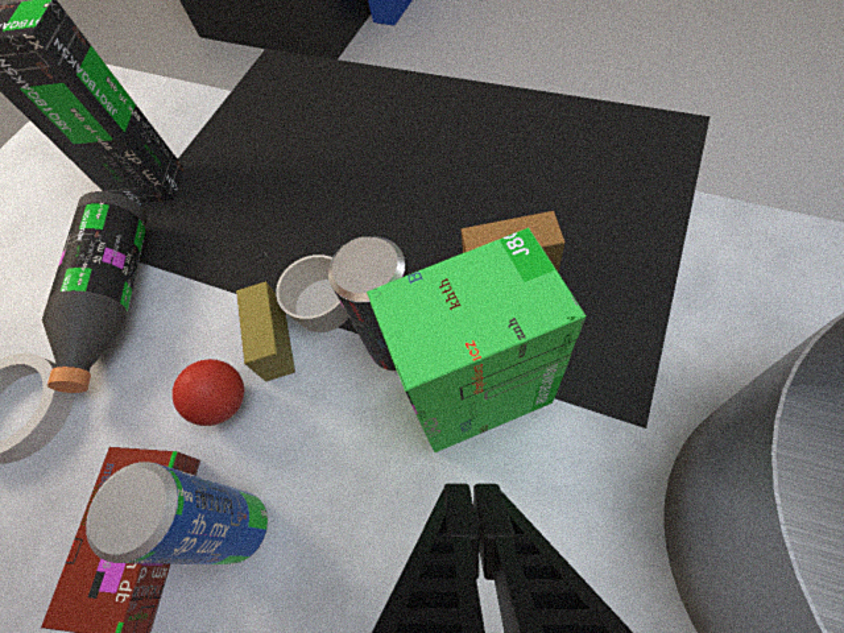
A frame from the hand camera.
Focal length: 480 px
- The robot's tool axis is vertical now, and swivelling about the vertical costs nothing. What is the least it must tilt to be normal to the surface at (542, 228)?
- 0°
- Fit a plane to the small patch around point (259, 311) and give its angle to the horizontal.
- 0°
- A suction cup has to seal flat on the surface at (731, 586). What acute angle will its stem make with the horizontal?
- 1°
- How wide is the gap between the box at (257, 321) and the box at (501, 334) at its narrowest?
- 103 mm
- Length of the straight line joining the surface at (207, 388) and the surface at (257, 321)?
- 69 mm
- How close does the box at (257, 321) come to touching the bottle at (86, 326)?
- 123 mm
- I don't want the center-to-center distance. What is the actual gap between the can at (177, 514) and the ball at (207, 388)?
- 54 mm
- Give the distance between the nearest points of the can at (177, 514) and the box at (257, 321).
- 95 mm
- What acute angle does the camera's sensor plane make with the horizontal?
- 28°
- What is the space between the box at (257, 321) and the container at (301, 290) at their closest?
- 5 mm
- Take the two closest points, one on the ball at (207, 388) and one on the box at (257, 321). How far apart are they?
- 12 mm
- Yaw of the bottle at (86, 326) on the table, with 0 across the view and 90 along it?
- 84°
